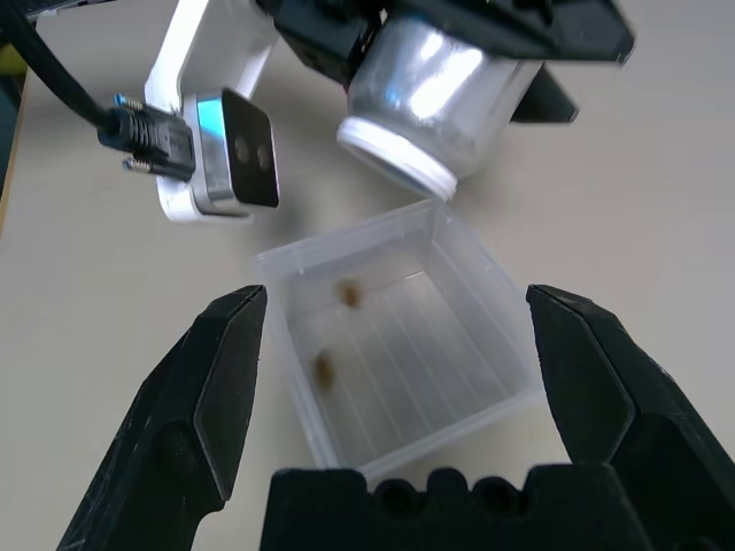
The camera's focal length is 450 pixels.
<question>Next, the distance between the point at (625, 344) and the bottle at (442, 96). No need to be exact.</question>
<answer>They're about 4 inches apart.</answer>
<question>Next, the distance between the point at (597, 56) and the point at (292, 20). No need to be exact.</question>
<answer>They're about 4 inches apart.</answer>
<question>Next, the distance between the point at (706, 454) and the point at (142, 133). No need to be exact.</question>
<answer>They're about 6 inches apart.</answer>
<question>Next, the distance between the point at (666, 425) and the point at (405, 16). No need to be exact.</question>
<answer>They're about 5 inches apart.</answer>
<question>Depth-wise, the point at (625, 344) or the bottle at (442, 96): which comes first?</question>
<answer>The point at (625, 344), I think.</answer>
<question>If I'm looking through this camera, how far away is the point at (142, 133)? No need to be exact.</question>
<answer>5 inches.</answer>
<question>Distance of the point at (666, 425) from the lens? No need to be exact.</question>
<answer>I'd say 3 inches.</answer>
<question>please estimate depth for the point at (292, 20)
No need to be exact.</question>
<answer>The camera is 6 inches from the point at (292, 20).</answer>
